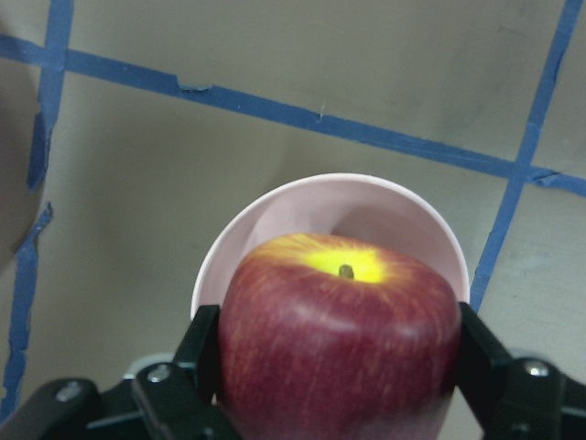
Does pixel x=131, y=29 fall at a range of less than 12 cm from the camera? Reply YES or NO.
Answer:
NO
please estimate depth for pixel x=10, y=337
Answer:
~21.7 cm
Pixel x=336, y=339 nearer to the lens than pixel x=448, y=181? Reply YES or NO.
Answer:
YES
